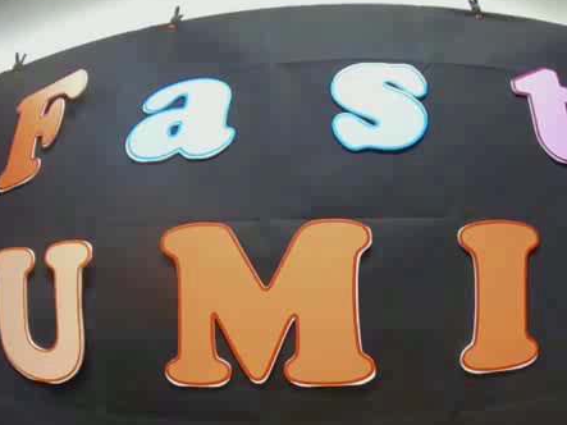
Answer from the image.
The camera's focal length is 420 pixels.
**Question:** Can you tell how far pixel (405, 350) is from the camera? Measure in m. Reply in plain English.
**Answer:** Depth: 0.717 m.

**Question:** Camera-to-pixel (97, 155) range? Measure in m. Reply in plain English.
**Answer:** Its depth is about 0.944 m.

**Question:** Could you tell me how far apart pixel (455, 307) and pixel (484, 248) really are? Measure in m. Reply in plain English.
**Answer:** It's about 0.151 m.

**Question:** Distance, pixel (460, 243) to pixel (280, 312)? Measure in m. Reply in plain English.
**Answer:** Roughly 0.389 m.

